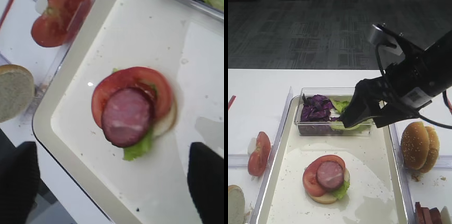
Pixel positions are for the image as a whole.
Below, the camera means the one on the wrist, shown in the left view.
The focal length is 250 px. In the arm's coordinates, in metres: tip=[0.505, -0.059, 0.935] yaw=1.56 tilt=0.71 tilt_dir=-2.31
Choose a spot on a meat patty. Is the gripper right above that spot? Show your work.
Meat patty: at (126, 117)
Spot straight below the gripper: (198, 135)
Offset right in the image ≈ -0.056 m
Offset up in the image ≈ 0.017 m
Image right, in the arm's axes = (cos(yaw), sin(yaw)) = (cos(1.56), sin(1.56)) = (0.011, 1.000)
Image up, in the arm's axes = (-sin(yaw), cos(yaw)) = (-1.000, 0.011)
Move = offset right × image right + offset up × image up = -0.056 × (0.011, 1.000) + 0.017 × (-1.000, 0.011) = (-0.018, -0.056) m
Target = tip + move = (0.505, -0.059) + (-0.018, -0.056) = (0.487, -0.115) m
Distance to move = √((-0.018)² + (-0.056)²) = 0.059 m
Lined up (within 0.02 m)? 0.059 ≥ 0.02, so no
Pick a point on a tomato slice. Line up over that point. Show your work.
Tomato slice: at (149, 81)
Spot straight below the gripper: (198, 135)
Offset right in the image ≈ -0.042 m
Offset up in the image ≈ 0.054 m
Image right, in the arm's axes = (cos(yaw), sin(yaw)) = (cos(1.56), sin(1.56)) = (0.011, 1.000)
Image up, in the arm's axes = (-sin(yaw), cos(yaw)) = (-1.000, 0.011)
Move = offset right × image right + offset up × image up = -0.042 × (0.011, 1.000) + 0.054 × (-1.000, 0.011) = (-0.054, -0.041) m
Target = tip + move = (0.505, -0.059) + (-0.054, -0.041) = (0.451, -0.100) m
Distance to move = √((-0.054)² + (-0.041)²) = 0.068 m
Lined up before moving (within 0.02 m)? 0.068 ≥ 0.02, so no
